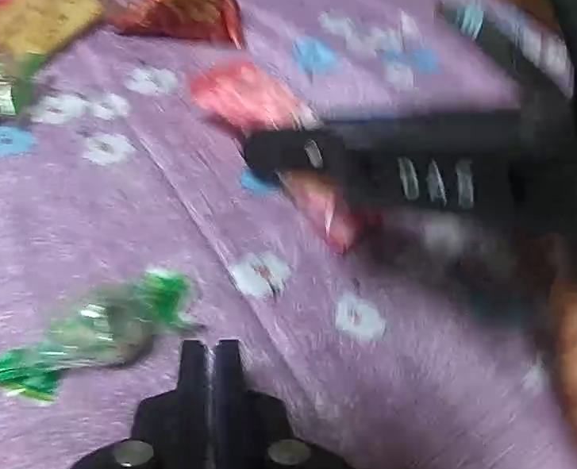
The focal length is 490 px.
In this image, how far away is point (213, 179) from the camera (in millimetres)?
192

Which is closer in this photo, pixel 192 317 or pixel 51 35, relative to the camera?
pixel 192 317

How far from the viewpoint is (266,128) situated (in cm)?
17.5

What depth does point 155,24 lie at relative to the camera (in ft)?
0.780

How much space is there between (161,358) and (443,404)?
0.320 ft

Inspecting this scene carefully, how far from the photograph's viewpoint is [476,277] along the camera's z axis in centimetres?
20.0

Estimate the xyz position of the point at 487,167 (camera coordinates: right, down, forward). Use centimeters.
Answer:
(4.4, -1.4, 9.9)

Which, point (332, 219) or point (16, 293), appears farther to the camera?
point (332, 219)

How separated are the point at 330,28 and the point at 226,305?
0.217 m

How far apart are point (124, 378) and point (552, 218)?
12.2cm

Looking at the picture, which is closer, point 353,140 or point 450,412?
point 353,140

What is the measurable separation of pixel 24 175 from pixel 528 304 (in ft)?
0.719

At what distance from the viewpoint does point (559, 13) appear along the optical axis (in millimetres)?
93

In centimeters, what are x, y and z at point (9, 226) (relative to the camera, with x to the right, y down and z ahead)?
(-9.7, -0.3, 15.2)

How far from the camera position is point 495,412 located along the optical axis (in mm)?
162

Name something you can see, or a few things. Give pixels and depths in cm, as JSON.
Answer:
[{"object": "pink packet", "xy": [248, 95], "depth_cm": 19.8}, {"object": "green candy wrapper", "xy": [98, 329], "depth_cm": 13.4}]

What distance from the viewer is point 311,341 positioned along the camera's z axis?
16.0 cm

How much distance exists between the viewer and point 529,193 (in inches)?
3.81
